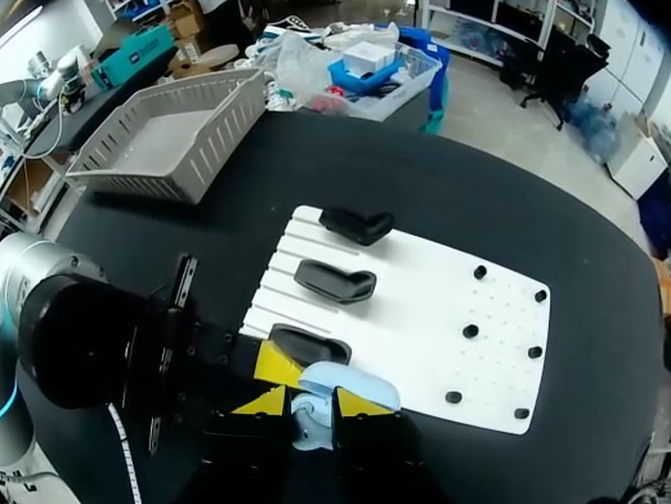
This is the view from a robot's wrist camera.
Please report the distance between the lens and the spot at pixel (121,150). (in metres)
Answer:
0.415 meters
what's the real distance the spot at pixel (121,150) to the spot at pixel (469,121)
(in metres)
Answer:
1.902 meters
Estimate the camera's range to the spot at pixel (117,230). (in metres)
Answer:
0.317 meters
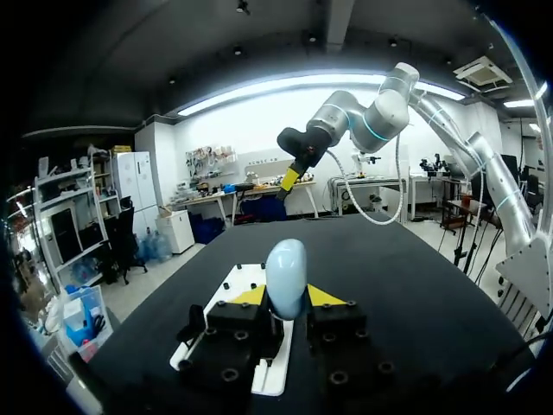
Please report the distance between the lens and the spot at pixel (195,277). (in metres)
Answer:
0.395 meters
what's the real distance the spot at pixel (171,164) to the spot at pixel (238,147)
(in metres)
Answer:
1.555 meters
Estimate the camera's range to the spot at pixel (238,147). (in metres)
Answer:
3.081 meters
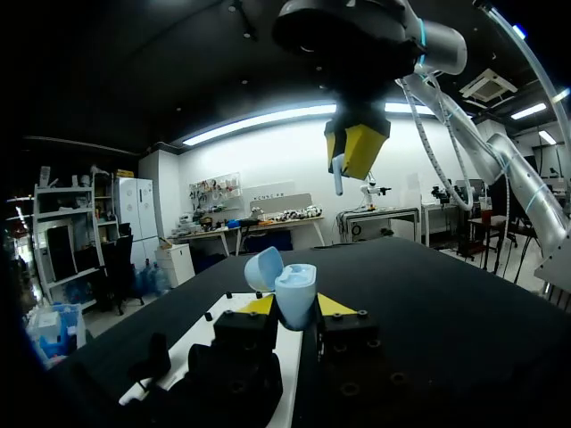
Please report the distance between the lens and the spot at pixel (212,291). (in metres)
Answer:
0.371 meters
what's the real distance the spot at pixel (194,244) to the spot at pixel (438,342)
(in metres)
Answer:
3.748 meters
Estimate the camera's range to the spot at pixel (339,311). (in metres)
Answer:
0.081 meters
